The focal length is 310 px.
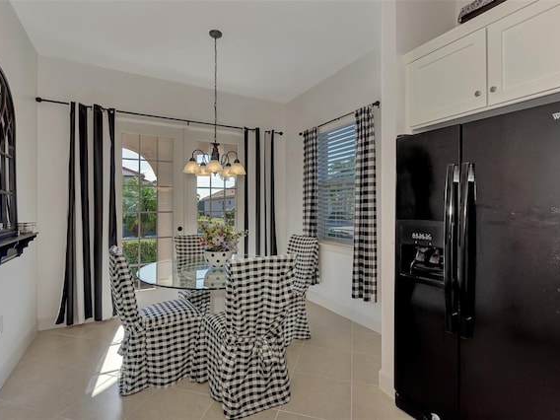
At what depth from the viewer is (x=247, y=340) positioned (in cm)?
195

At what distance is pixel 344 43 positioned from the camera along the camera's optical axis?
3.13 m

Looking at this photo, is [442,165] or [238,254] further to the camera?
[238,254]

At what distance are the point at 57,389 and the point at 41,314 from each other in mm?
1412

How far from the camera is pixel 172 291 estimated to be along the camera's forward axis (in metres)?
3.98

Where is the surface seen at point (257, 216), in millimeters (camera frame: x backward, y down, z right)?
(-4426, 92, -320)

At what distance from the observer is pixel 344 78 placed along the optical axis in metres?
3.67

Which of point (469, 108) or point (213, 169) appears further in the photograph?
point (213, 169)

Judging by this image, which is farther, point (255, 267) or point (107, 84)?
point (107, 84)

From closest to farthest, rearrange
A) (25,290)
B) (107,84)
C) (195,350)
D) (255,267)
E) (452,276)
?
(452,276)
(255,267)
(195,350)
(25,290)
(107,84)

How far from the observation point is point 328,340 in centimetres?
302

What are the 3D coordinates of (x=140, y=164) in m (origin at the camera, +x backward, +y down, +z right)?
(-3.79, -0.56, -1.72)

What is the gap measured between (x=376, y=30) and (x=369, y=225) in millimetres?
1832

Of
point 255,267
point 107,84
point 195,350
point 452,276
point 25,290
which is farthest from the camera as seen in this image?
point 107,84

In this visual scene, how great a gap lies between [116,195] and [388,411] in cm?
336

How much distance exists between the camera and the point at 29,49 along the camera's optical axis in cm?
290

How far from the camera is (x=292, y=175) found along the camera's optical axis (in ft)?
15.1

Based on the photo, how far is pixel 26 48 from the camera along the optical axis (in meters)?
2.81

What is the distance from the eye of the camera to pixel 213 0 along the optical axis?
95.6 inches

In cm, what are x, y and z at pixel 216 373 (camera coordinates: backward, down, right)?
(-206, 109, -42)

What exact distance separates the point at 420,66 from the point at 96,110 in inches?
127

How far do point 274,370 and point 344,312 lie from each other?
1.79 meters

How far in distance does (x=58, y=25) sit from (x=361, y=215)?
3.32 m
